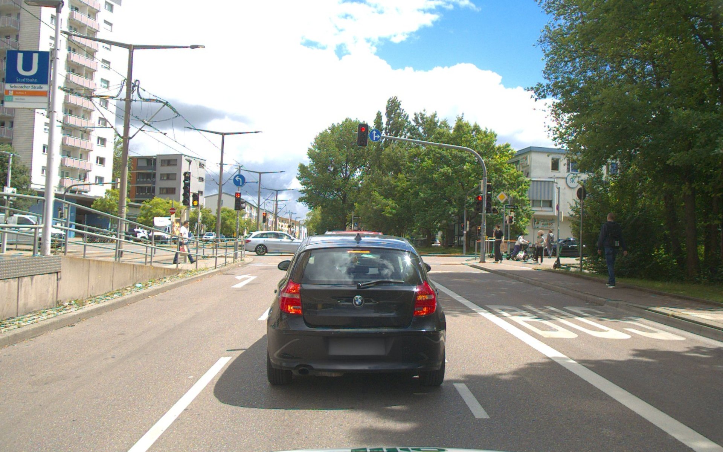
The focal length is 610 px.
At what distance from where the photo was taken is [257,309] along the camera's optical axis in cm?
1135

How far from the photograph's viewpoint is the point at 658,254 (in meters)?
20.5

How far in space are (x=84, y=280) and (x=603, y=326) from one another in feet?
29.6

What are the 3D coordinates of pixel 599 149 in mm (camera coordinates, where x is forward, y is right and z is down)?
(15918, 6074, -1812)

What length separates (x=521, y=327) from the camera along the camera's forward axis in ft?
31.9

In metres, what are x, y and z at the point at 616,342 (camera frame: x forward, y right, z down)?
(8.61, 3.53, 1.61)

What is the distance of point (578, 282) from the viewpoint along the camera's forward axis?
57.2 ft

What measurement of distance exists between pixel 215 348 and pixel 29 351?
2.20 metres

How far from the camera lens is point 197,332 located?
8730mm

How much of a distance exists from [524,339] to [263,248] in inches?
1150

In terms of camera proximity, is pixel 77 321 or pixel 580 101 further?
pixel 580 101

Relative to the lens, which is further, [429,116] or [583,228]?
[429,116]

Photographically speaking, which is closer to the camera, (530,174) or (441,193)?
(441,193)

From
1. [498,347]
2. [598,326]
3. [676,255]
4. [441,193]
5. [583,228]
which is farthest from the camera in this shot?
[441,193]

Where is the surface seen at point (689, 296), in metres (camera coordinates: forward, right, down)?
(13.53, 7.16, 1.57)

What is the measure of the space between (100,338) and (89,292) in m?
3.34

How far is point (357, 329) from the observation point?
518 centimetres

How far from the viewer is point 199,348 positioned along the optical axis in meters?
7.59

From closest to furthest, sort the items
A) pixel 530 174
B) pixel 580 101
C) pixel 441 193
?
pixel 580 101 → pixel 441 193 → pixel 530 174

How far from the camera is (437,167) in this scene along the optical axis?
64.0 m

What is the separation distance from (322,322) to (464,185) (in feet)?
182

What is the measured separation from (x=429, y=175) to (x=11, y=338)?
54.2 metres

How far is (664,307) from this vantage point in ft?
37.3
